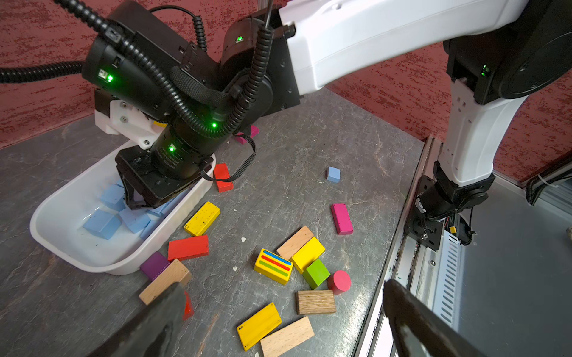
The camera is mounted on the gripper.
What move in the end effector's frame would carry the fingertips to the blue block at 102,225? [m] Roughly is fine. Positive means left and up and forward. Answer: (0.28, -0.12, 0.18)
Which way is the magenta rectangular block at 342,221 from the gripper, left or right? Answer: right
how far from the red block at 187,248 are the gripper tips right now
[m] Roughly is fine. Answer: 0.29
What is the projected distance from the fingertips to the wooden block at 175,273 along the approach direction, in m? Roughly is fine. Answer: 0.14
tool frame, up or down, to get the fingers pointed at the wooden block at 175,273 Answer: down
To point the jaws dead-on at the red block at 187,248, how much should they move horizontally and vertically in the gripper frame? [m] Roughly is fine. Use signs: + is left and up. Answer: (0.16, -0.16)
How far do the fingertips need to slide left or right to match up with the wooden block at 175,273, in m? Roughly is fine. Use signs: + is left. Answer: 0.16
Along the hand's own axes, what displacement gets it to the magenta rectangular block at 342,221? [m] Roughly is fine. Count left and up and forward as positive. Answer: (-0.12, -0.17, 0.26)
